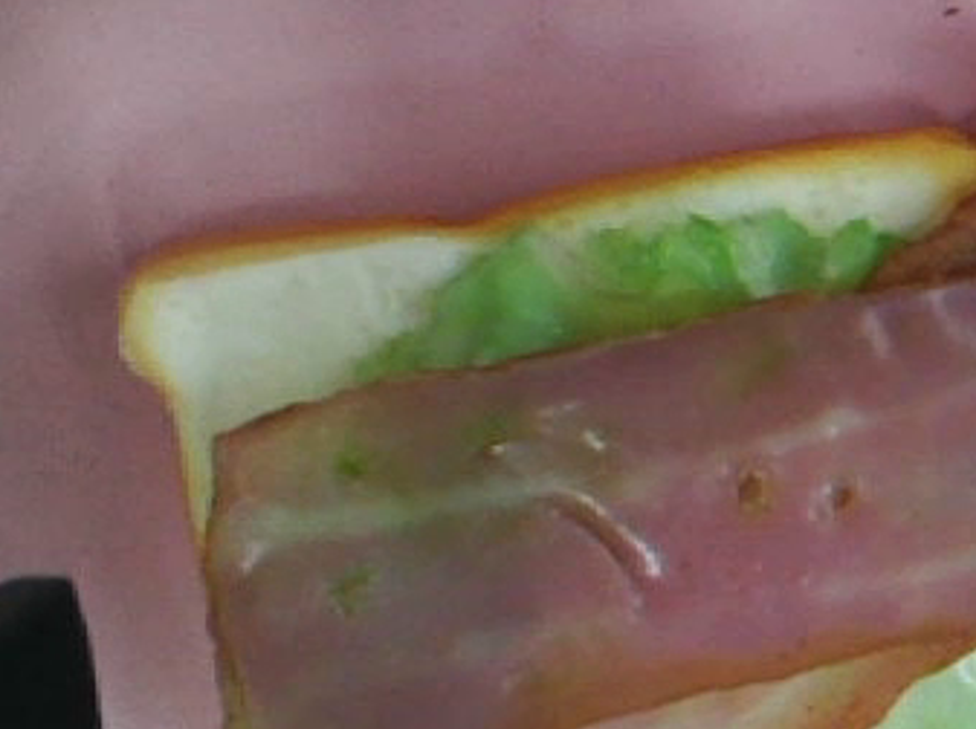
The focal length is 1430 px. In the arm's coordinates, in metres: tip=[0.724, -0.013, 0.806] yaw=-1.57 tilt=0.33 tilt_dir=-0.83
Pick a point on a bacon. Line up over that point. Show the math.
Bacon: at (467, 568)
Spot straight below the gripper: (571, 533)
Gap right in the picture ~ -0.011 m
Gap up in the picture ~ -0.004 m
Picture right, in the arm's axes = (cos(yaw), sin(yaw)) = (cos(-1.57), sin(-1.57)) = (0.001, -1.000)
Picture up, in the arm's axes = (-sin(yaw), cos(yaw)) = (1.000, 0.001)
Move = gap right * picture right + gap up * picture up = -0.011 * (0.001, -1.000) + (-0.004) * (1.000, 0.001) = (-0.004, 0.011) m
Goal = tip + move = (0.724, -0.013) + (-0.004, 0.011) = (0.720, -0.002) m
Distance to move = sqrt((-0.004)**2 + 0.011**2) = 0.012 m
Lined up to begin with (within 0.02 m)? 0.012 < 0.02, so yes
